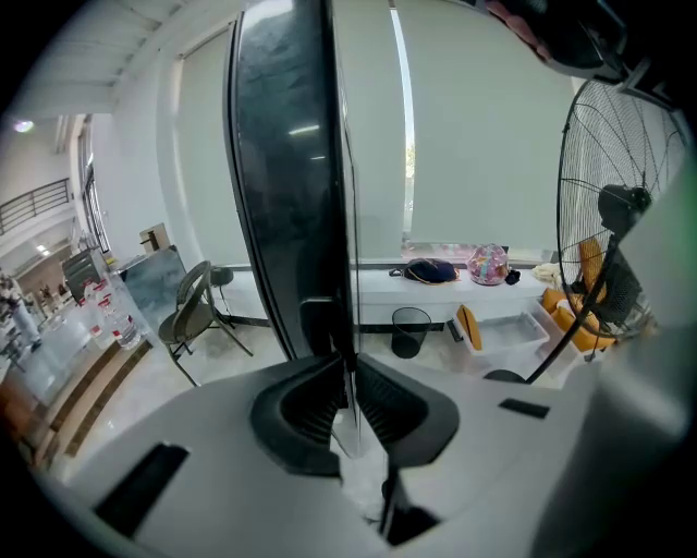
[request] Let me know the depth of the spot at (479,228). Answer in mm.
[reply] 914 millimetres.
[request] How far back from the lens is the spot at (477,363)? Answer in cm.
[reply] 75.1 centimetres.
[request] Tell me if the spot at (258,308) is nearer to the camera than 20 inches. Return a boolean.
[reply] False
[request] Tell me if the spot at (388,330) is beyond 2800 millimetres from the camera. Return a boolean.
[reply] False
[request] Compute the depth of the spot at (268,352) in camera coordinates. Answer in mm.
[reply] 1017 millimetres.
